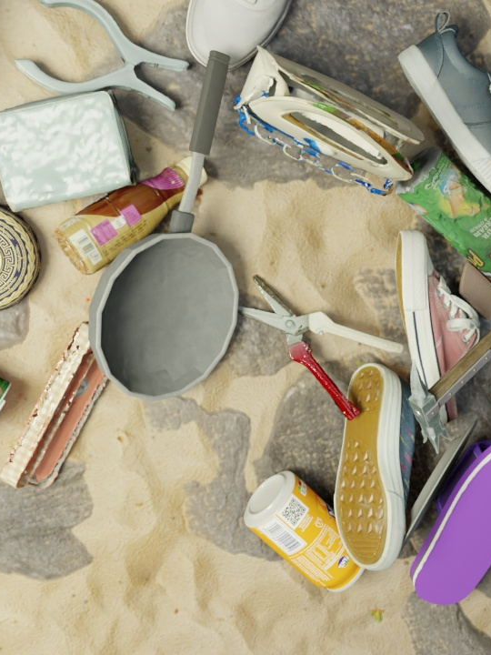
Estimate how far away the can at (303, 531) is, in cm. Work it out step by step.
Edges: (256, 488), (357, 580)
Real size across the line of sight: about 15.8 cm
Apparent size = sqrt((357 - 256)^2 + (580 - 488)^2) = 137 px
Focal length: about 830 px
Depth = focal length * real size / apparent size = 830 * 15.8 / 137 = 95.7 cm
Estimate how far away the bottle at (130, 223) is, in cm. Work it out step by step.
Edges: (63, 252), (190, 164)
Real size across the line of sight: about 16.0 cm
Apparent size = sqrt((190 - 63)^2 + (252 - 164)^2) = 155 px
Depth = focal length * real size / apparent size = 830 * 16.0 / 155 = 85.7 cm
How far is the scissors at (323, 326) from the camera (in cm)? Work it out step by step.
Edges: (252, 280), (403, 352)
Real size across the line of sight: about 18.9 cm
Apparent size = sqrt((403 - 252)^2 + (352 - 280)^2) = 167 px
Depth = focal length * real size / apparent size = 830 * 18.9 / 167 = 93.9 cm
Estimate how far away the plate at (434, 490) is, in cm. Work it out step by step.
Edges: (480, 420), (401, 549)
Real size across the line of sight: about 17.6 cm
Apparent size = sqrt((480 - 401)^2 + (549 - 420)^2) = 151 px
Depth = focal length * real size / apparent size = 830 * 17.6 / 151 = 96.7 cm
